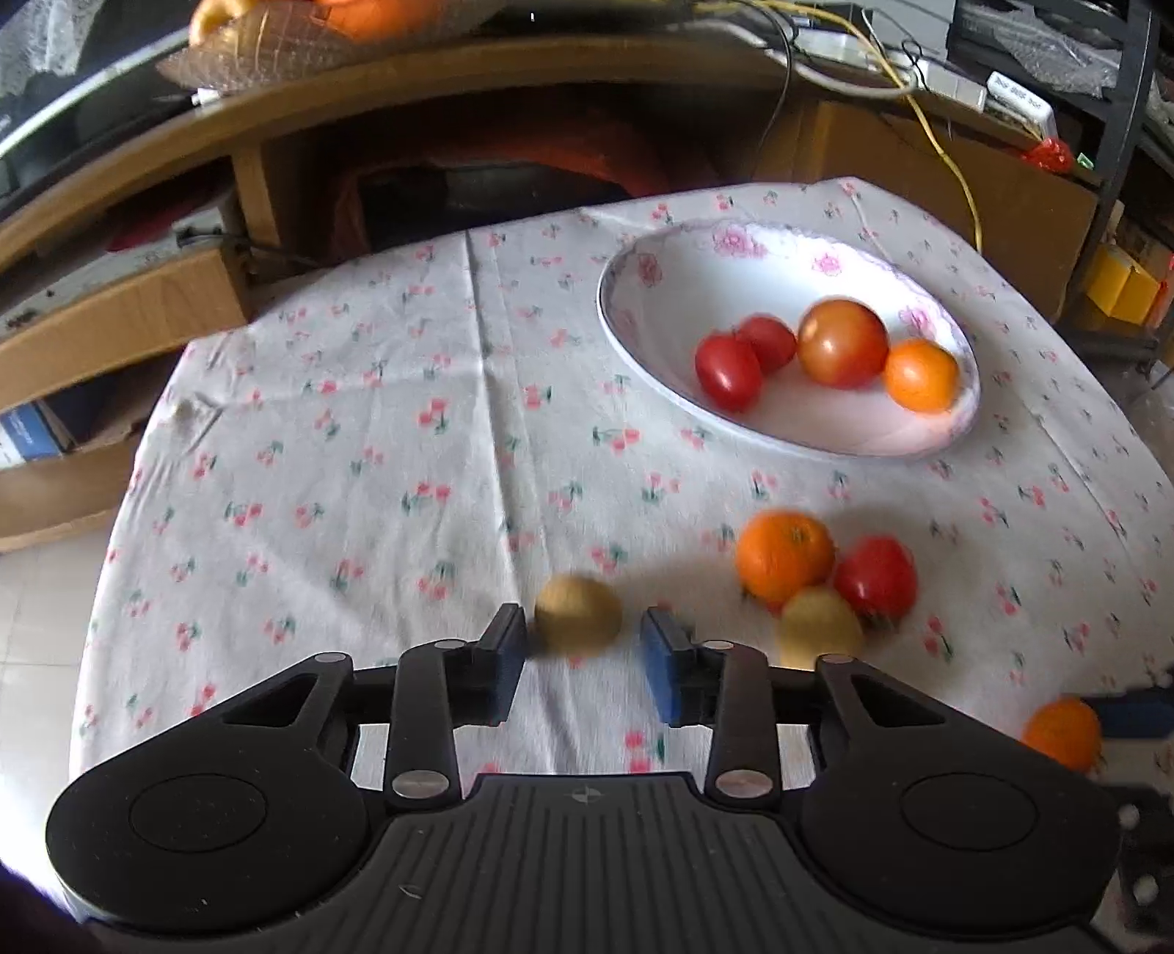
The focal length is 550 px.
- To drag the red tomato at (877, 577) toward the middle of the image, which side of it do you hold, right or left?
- left
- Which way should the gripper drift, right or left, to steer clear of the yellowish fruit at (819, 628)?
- left
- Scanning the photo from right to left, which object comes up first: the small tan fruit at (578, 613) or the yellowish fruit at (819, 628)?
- the yellowish fruit
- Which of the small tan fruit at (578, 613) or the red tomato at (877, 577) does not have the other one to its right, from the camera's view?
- the red tomato
